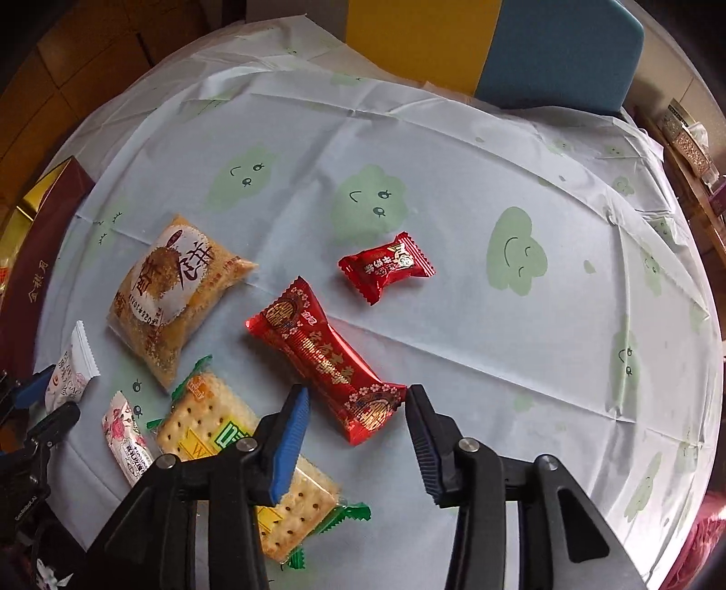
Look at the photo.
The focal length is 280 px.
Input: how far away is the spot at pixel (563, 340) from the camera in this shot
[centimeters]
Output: 13.7
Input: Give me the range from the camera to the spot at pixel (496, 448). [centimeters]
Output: 12.1
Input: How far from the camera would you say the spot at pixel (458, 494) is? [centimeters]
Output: 6.0
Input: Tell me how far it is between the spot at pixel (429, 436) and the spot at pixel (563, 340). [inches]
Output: 4.8
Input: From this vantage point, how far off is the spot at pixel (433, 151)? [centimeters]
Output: 17.4
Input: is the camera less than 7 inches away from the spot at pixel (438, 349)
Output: yes
